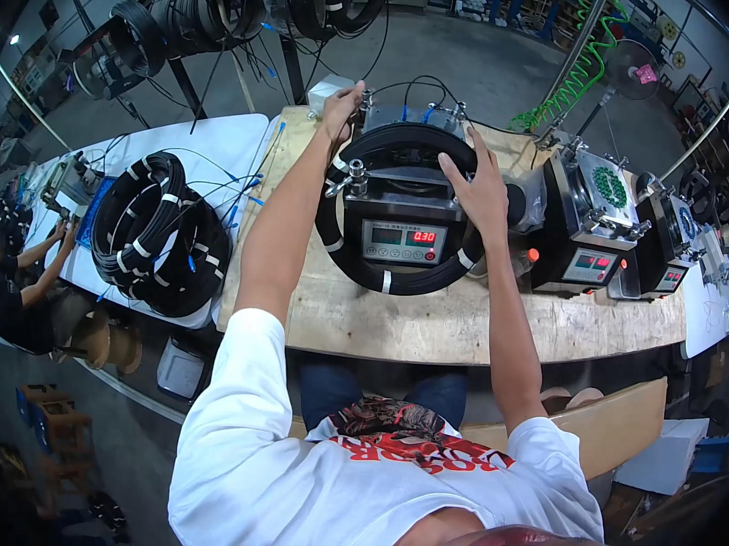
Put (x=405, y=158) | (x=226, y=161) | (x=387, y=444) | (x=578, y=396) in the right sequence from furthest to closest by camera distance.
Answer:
(x=578, y=396) > (x=226, y=161) > (x=405, y=158) > (x=387, y=444)

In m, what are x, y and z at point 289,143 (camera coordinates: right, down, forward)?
(-0.228, -0.390, 0.760)

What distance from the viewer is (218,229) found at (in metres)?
0.611

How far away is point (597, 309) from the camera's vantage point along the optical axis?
601 mm

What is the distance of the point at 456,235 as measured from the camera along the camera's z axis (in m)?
0.511

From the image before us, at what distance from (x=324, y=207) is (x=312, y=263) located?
21.8 cm

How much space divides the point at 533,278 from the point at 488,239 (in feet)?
1.182

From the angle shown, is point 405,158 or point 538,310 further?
point 538,310

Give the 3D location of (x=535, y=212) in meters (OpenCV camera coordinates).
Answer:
(0.376, -0.128, 0.521)

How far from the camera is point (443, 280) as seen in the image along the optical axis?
490mm

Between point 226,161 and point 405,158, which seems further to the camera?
point 226,161

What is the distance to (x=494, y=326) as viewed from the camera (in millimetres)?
360

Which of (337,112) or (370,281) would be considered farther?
(370,281)

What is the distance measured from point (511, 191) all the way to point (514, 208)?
4.8 centimetres

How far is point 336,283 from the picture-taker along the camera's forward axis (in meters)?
0.631

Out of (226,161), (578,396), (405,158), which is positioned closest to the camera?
(405,158)

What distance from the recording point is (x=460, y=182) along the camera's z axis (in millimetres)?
361

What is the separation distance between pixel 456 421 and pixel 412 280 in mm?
420

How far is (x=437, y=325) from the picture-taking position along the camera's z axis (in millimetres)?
610

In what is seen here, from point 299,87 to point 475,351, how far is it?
920 mm

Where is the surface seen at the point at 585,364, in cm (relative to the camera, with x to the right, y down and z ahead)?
(130.6, 57.2, 120.8)

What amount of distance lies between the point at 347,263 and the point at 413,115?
297mm

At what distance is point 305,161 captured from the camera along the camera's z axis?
14.84 inches
